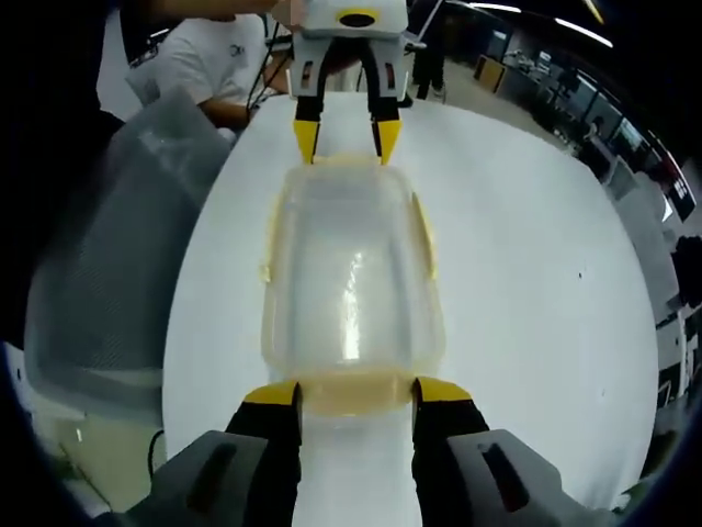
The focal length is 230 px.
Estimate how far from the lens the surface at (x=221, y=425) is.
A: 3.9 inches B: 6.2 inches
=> B
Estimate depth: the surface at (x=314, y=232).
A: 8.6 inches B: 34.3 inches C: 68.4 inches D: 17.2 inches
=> A
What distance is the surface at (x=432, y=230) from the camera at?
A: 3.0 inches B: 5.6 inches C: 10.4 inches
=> C
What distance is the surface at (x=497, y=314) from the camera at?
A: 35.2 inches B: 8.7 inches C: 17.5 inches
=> B
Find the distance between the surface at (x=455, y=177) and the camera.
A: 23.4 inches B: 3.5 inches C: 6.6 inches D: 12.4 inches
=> D
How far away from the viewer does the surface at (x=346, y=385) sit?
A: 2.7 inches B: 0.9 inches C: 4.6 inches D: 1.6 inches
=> C
